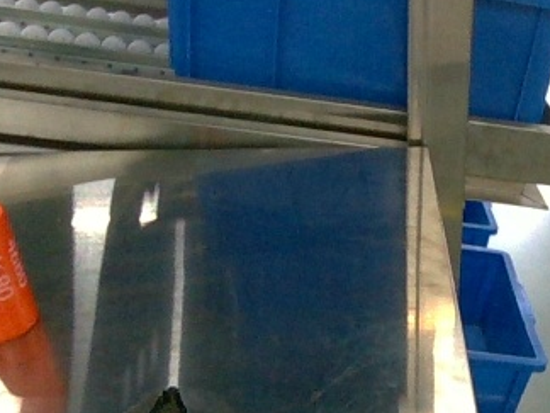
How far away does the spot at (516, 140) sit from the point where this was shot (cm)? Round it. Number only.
77
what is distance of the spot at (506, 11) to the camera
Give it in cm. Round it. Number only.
74
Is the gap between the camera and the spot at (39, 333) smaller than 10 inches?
no
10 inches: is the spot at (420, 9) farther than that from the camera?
yes
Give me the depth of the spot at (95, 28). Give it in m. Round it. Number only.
1.11
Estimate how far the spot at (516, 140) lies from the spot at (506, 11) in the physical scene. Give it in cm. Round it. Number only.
15
